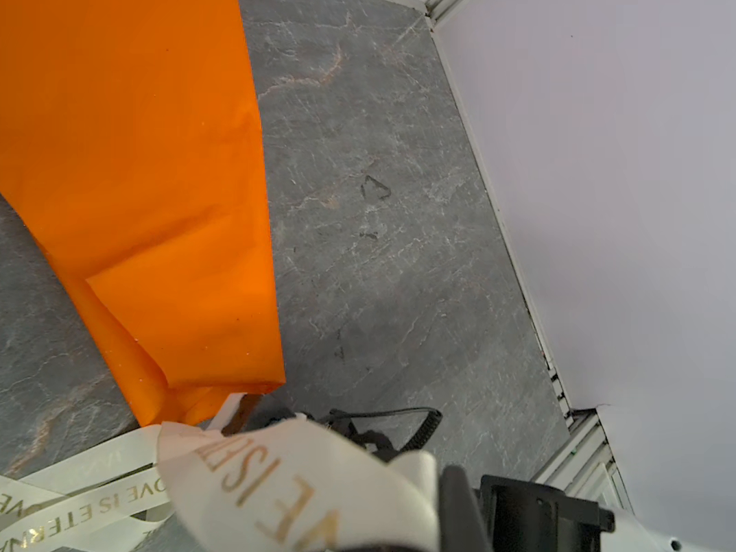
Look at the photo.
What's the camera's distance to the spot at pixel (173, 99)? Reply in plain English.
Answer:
Seen from the camera, the spot at pixel (173, 99) lies at a depth of 0.437 m.
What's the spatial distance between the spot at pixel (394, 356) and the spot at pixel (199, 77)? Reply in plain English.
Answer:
The estimated distance from the spot at pixel (199, 77) to the spot at pixel (394, 356) is 0.341 m.
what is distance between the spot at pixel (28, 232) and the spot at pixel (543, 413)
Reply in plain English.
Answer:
The Euclidean distance from the spot at pixel (28, 232) to the spot at pixel (543, 413) measures 0.634 m.
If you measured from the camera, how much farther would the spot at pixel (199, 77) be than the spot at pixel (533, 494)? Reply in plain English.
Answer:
Depth-wise, the spot at pixel (199, 77) exceeds the spot at pixel (533, 494) by 0.160 m.
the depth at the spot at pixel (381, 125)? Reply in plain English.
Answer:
The spot at pixel (381, 125) is at a depth of 0.629 m.
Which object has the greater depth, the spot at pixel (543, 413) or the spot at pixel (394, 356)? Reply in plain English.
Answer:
Of the pair the spot at pixel (543, 413) and the spot at pixel (394, 356), the one farther out is the spot at pixel (543, 413).
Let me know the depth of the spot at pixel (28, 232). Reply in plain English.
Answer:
In camera coordinates, the spot at pixel (28, 232) has a depth of 0.379 m.
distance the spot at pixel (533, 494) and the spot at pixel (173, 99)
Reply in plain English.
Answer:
The distance of the spot at pixel (533, 494) from the spot at pixel (173, 99) is about 0.422 m.
